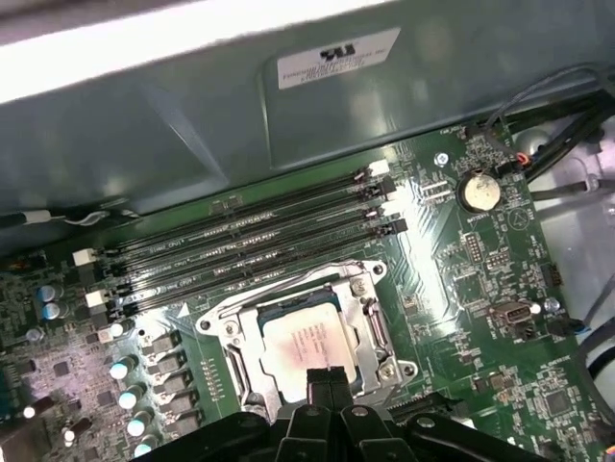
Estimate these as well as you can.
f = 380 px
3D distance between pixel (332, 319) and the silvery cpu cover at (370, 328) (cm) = 2
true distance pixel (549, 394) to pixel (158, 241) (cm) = 23
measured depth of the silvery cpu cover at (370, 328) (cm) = 20
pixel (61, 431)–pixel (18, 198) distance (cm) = 12
